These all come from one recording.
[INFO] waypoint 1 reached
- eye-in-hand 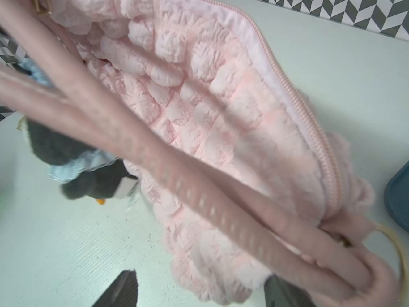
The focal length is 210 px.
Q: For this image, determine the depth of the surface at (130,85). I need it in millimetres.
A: 181
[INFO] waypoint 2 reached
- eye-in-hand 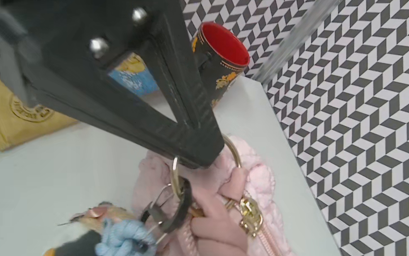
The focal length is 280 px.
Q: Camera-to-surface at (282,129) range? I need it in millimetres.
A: 699
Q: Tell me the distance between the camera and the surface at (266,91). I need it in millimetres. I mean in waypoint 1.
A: 116
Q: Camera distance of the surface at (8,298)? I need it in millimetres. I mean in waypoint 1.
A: 229
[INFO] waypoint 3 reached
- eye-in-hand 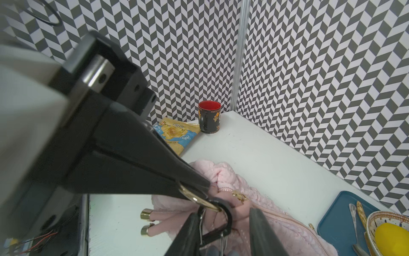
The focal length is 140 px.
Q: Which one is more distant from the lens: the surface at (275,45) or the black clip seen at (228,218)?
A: surface at (275,45)
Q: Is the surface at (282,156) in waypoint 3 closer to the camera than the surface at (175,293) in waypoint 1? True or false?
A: false
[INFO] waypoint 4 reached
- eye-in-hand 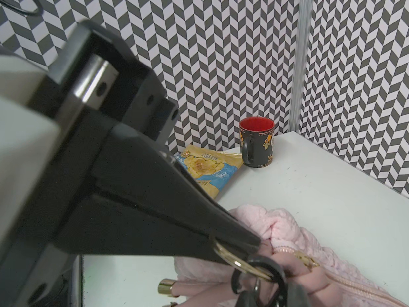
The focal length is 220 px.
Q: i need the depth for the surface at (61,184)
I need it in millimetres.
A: 86
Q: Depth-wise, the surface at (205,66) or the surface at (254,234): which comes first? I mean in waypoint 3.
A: surface at (254,234)
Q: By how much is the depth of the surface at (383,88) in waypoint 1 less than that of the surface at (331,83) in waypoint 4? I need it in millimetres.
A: 284
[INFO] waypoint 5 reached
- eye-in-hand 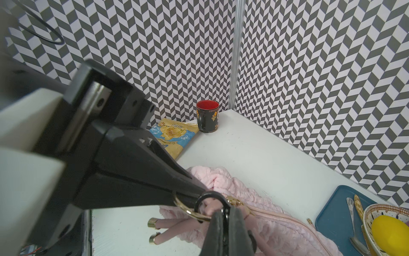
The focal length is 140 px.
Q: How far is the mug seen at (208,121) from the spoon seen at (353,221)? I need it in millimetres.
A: 509
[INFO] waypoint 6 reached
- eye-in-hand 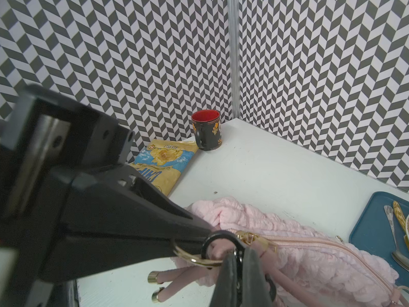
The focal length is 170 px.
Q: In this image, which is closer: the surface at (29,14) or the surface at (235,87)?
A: surface at (29,14)
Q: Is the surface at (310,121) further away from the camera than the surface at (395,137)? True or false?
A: true
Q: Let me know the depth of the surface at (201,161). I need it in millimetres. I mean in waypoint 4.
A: 613
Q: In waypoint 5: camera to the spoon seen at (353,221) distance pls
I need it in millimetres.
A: 362
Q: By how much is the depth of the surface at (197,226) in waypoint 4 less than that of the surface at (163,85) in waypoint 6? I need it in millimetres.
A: 508
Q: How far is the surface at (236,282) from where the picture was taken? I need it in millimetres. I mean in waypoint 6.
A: 67
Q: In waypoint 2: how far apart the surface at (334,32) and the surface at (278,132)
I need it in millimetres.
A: 232
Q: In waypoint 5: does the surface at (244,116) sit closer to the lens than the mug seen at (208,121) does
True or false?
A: false
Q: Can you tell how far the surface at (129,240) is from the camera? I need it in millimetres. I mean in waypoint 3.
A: 303
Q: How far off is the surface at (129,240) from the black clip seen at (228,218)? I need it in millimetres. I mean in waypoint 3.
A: 308
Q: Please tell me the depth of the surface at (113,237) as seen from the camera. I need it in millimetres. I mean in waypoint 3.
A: 305
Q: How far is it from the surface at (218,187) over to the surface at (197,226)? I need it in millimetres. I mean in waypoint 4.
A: 423
